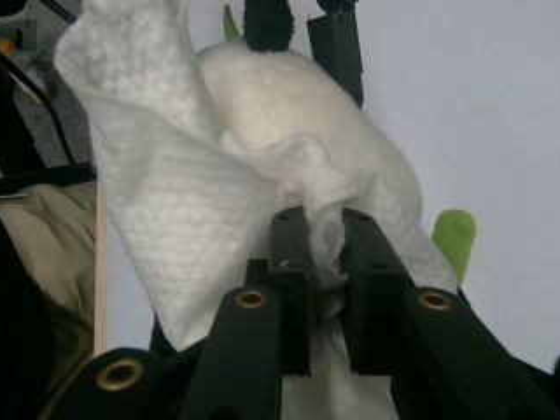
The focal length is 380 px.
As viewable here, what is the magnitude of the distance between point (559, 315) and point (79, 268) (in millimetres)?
374

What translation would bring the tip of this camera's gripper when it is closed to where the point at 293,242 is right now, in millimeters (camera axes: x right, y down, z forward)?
(-6, 1, -27)

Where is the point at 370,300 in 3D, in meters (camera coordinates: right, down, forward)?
(0.018, 0.018, 0.074)

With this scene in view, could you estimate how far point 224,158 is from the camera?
107 millimetres

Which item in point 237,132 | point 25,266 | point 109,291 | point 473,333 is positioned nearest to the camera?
point 473,333

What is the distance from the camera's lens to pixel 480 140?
0.288 meters

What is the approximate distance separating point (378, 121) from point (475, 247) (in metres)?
0.116

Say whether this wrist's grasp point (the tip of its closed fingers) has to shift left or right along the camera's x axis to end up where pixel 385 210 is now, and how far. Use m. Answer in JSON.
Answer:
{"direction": "right", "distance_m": 0.023}

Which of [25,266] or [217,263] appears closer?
[217,263]

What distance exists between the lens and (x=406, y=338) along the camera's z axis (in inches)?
2.58

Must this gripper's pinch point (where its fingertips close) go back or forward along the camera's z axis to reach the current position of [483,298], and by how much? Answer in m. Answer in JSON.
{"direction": "forward", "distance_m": 0.126}

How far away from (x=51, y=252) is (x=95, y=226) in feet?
0.143

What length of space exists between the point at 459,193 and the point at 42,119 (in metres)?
1.208

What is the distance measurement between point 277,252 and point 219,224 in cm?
2.8

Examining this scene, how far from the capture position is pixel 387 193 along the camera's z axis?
0.117m

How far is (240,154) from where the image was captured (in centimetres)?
11.6

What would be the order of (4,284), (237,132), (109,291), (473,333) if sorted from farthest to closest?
(4,284), (109,291), (237,132), (473,333)

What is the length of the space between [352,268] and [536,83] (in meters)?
0.326

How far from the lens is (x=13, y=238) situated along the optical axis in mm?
338

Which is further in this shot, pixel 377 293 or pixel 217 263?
pixel 217 263

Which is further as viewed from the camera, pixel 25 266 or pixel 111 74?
pixel 25 266

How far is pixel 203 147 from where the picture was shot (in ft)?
0.346

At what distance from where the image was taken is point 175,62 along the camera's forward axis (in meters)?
0.106

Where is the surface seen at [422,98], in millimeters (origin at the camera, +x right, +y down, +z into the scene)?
(114, -89, 303)

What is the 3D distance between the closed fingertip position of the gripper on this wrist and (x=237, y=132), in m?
0.049

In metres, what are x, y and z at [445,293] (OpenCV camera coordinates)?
(0.031, 0.015, 0.070)

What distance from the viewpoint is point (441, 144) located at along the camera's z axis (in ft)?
0.937
